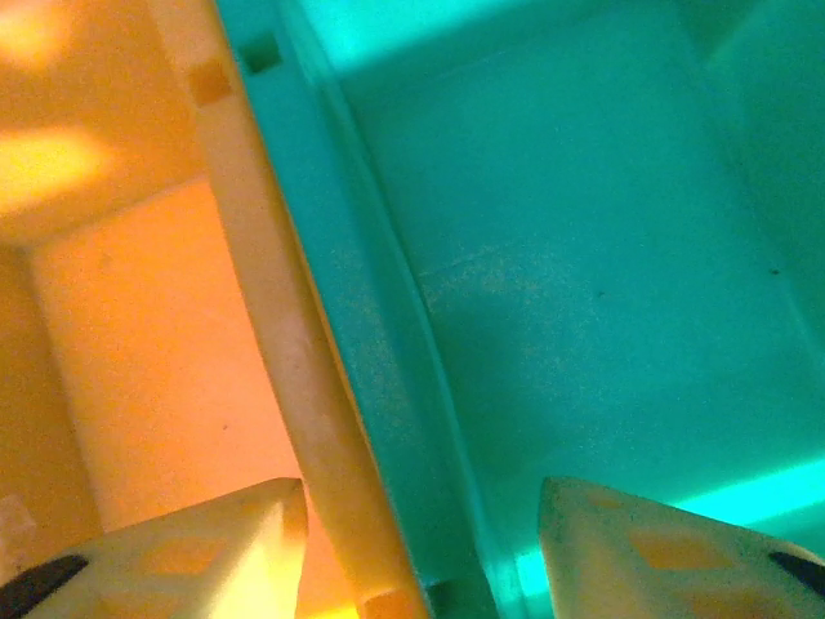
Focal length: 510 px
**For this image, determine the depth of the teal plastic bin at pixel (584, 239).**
About 148 mm.

